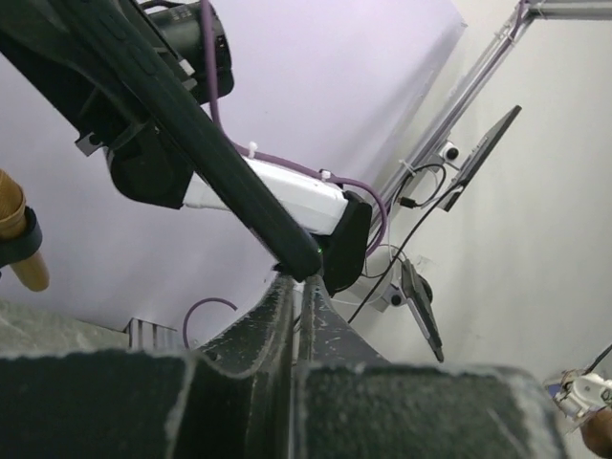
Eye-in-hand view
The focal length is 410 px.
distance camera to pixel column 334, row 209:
45 centimeters
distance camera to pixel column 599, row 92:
119 centimeters
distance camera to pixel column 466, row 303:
142 centimeters
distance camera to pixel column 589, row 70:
114 centimeters
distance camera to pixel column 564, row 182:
133 centimeters
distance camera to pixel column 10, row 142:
60 centimeters
